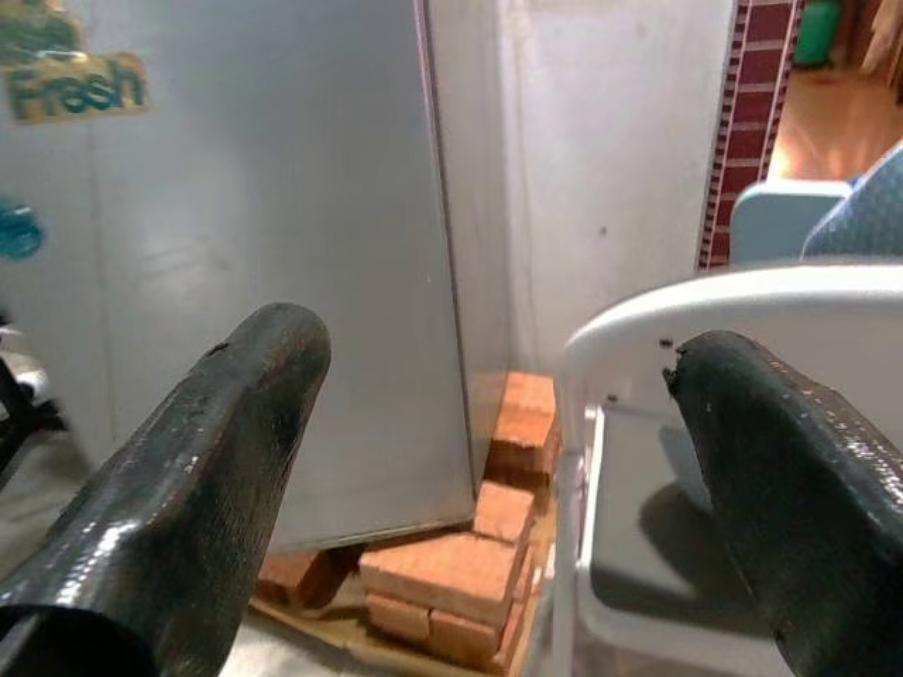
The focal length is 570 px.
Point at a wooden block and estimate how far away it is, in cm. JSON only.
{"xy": [397, 617], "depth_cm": 77.2}
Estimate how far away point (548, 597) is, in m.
0.902
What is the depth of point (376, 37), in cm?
45.1
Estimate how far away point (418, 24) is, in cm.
44.9
